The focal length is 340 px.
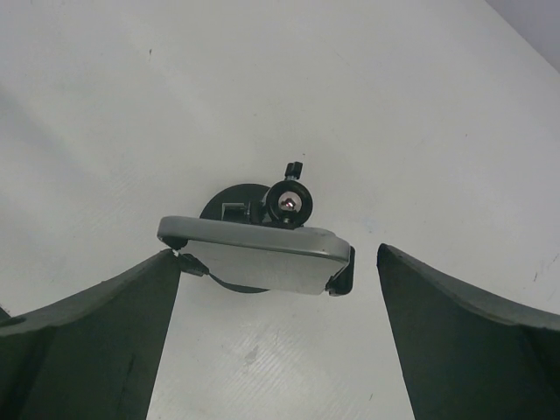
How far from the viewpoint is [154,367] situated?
12.0cm

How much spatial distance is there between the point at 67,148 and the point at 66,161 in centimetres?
1.4

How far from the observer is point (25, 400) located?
0.207 ft

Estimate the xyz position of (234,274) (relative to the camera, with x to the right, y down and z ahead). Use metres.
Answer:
(-0.025, 0.032, 0.183)

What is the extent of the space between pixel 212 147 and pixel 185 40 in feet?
0.44

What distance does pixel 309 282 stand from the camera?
17.7 centimetres

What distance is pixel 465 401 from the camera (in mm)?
80

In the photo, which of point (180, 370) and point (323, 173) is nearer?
point (180, 370)

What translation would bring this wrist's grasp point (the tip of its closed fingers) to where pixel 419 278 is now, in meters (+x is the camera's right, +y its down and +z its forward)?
(0.044, 0.002, -0.045)

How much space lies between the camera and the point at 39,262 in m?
0.31

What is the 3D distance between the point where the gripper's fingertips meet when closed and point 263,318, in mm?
211

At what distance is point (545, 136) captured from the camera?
472mm

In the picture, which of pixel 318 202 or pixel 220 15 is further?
pixel 220 15

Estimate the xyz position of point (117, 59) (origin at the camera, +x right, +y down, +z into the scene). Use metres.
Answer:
(-0.177, -0.169, 0.367)

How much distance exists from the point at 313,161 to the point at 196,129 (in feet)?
0.44

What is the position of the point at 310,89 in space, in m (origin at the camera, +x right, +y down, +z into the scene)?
(0.035, -0.150, 0.409)

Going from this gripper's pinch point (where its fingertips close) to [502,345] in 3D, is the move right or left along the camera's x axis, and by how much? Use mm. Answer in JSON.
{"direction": "right", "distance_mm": 45}

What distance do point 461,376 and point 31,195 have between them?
0.37 meters

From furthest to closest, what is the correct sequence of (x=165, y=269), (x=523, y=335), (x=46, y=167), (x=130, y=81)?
(x=130, y=81)
(x=46, y=167)
(x=165, y=269)
(x=523, y=335)

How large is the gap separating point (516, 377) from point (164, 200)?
329mm

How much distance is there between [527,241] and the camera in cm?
42.8

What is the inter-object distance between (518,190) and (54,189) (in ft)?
1.78

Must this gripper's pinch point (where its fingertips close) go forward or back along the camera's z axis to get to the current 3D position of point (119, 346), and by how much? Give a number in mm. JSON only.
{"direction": "back", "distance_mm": 54}

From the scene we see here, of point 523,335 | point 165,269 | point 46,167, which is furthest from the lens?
point 46,167

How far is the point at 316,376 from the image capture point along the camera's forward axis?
0.34 meters

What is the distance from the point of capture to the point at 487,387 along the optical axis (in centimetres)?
7.1

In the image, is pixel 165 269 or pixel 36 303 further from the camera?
pixel 36 303
